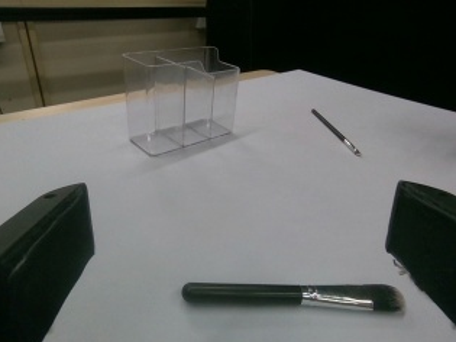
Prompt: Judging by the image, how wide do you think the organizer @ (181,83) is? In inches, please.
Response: 5.1 inches

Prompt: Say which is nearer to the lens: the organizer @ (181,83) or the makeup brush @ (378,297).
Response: the makeup brush

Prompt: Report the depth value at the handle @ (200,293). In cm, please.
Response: 19.6 centimeters

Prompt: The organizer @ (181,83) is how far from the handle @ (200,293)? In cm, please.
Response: 21.6 centimeters

